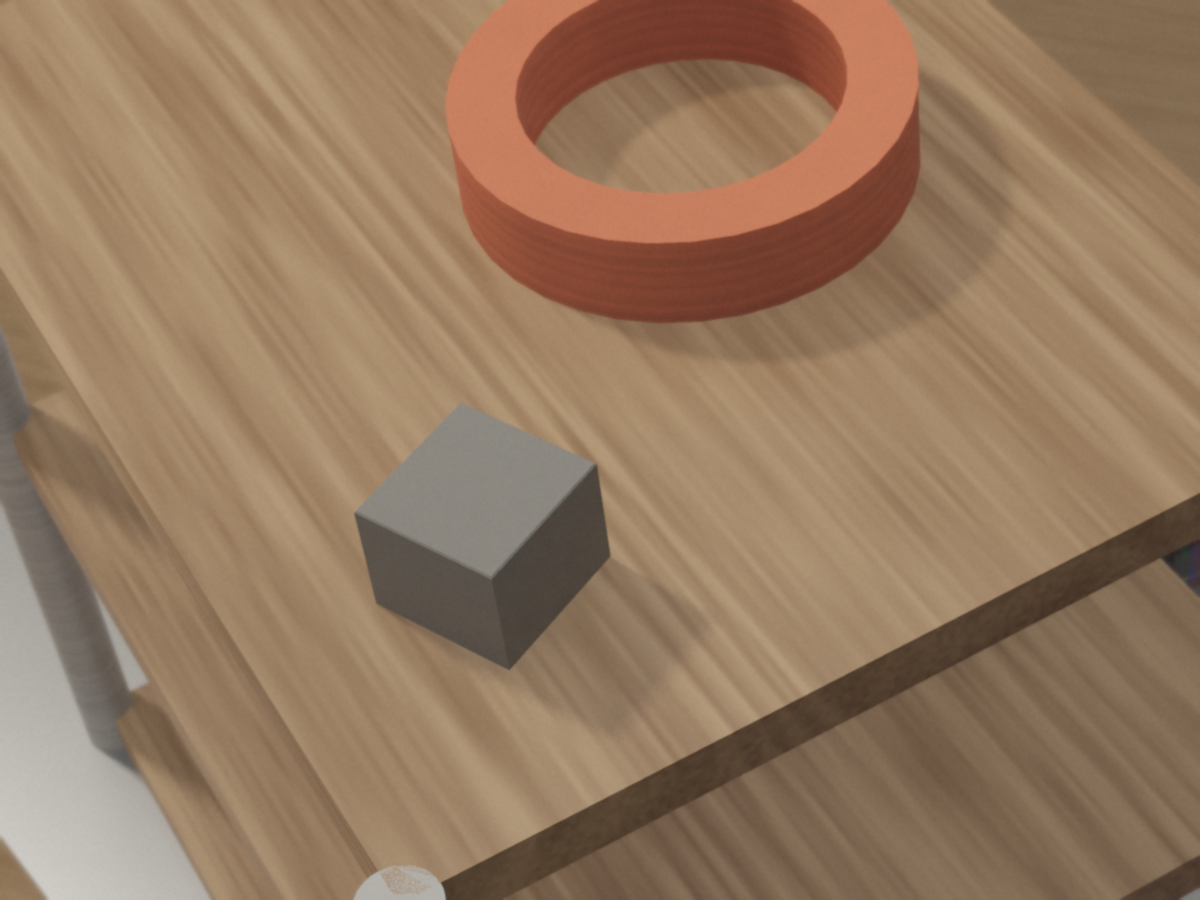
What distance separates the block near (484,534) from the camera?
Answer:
approximately 21.8 inches
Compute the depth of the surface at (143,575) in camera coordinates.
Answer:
approximately 30.5 inches
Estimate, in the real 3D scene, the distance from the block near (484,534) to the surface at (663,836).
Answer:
approximately 6.6 inches
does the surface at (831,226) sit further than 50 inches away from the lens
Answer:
no
